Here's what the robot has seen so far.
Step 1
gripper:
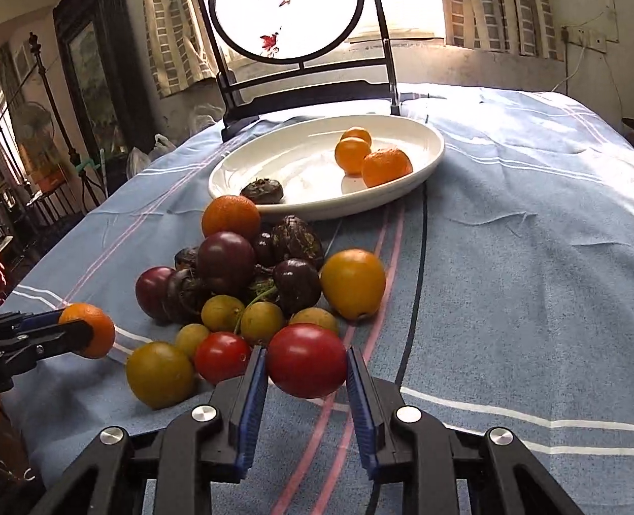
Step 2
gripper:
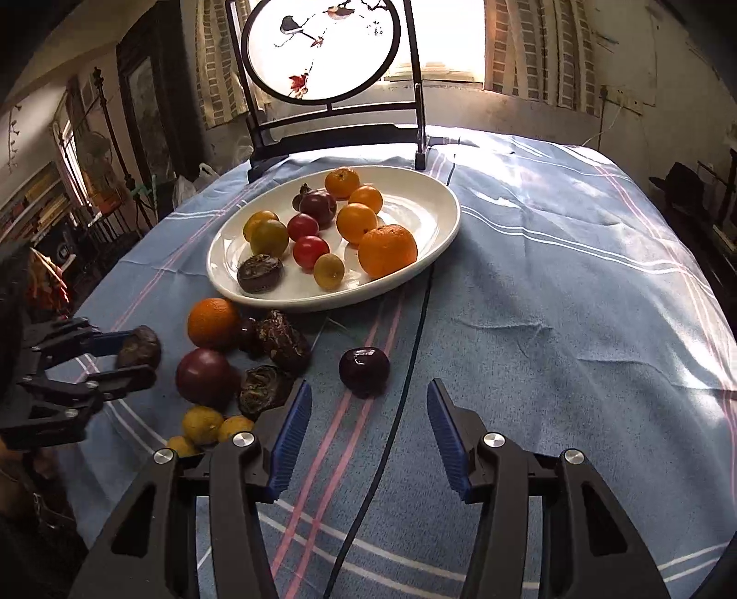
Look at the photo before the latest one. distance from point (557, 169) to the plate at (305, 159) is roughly 32 centimetres
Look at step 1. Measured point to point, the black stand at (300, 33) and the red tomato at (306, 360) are 61 centimetres apart.
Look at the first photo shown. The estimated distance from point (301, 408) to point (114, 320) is 19 centimetres.
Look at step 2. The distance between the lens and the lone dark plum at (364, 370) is 16 centimetres.
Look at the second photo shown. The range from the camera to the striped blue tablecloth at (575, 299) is 19 centimetres.
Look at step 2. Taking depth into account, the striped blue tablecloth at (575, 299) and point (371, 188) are 23 centimetres apart.
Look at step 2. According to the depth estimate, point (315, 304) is 18 centimetres from the camera.
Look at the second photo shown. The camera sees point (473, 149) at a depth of 47 centimetres.
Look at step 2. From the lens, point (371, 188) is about 28 centimetres away.
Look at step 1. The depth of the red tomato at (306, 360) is 11 centimetres.
